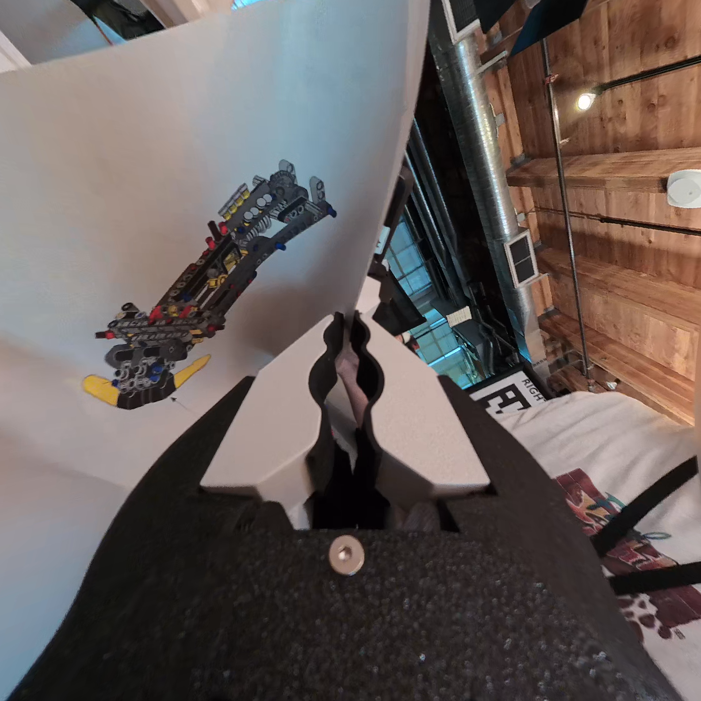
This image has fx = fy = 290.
Tell me the distance from the viewpoint to the page at (190, 152). Answer in m.

about 0.107 m

what's the real distance the wooden ceiling at (625, 265) to the page at (190, 152)
Answer in m.

about 4.628 m

Find the depth of the wooden ceiling at (625, 265). Answer in m.

about 3.341 m

Relative to the surface at (543, 24), how far back does the surface at (517, 79) sit (m)?

about 2.785 m

How much farther off is the surface at (625, 167) than the surface at (663, 635) (m)?

about 2.267 m

Could you estimate how far the surface at (33, 605) is from the camera (m)?

about 0.089 m

The surface at (496, 217) — depth (m)?

about 3.617 m

What's the z-distance of the surface at (12, 611) from the camera (m)?

about 0.086 m

